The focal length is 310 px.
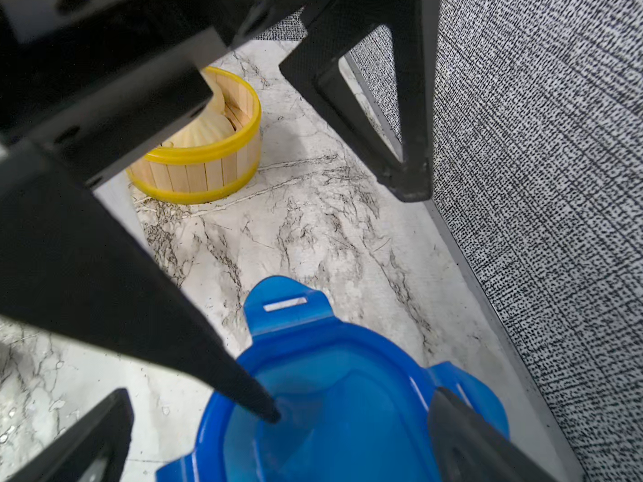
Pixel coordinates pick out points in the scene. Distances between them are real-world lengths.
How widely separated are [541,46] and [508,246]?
17.0 centimetres

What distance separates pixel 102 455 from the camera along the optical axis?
0.075 metres

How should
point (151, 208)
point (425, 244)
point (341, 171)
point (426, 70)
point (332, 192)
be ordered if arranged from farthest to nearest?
point (341, 171), point (332, 192), point (425, 244), point (151, 208), point (426, 70)

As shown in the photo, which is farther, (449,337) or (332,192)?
(332,192)

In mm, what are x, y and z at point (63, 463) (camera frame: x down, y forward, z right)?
(46, 61, -57)

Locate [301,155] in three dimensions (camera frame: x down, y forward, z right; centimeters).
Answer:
(-10.2, 38.6, -2.8)

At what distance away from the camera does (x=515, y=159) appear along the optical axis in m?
0.321

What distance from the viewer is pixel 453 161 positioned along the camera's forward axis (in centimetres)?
39.1

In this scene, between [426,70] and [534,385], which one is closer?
[426,70]

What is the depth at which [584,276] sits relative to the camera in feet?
0.878

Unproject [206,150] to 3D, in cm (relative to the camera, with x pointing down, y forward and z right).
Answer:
(-8.0, 27.4, -10.9)

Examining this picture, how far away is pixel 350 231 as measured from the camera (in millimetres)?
331

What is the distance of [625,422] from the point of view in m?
0.245

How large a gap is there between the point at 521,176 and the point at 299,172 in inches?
8.79

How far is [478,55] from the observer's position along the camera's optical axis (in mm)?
365

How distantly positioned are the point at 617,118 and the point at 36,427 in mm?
454

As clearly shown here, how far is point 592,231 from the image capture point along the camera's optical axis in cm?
26.2

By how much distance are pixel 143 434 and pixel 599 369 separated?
13.09 inches

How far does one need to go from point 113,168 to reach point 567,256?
0.326 m

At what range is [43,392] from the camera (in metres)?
0.192

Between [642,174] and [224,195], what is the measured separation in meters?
0.334

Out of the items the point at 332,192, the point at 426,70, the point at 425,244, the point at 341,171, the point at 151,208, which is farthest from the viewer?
the point at 341,171

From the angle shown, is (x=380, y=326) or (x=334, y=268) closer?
(x=380, y=326)
